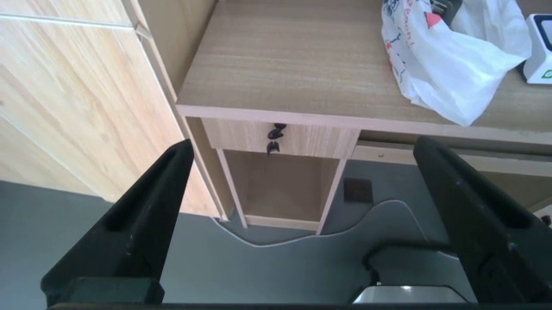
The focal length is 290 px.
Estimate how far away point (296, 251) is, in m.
1.021
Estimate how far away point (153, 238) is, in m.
0.092
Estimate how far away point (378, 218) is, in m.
1.084
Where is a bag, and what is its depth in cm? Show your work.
Position in the image: (453, 52)
Endpoints: (391, 63), (520, 63)
Size in pixels = 520 − 391 = 129 px
Real size ≈ 17.6 cm
Depth = focal length × real size ÷ size in pixels = 290 × 17.6 ÷ 129 = 39.6 cm
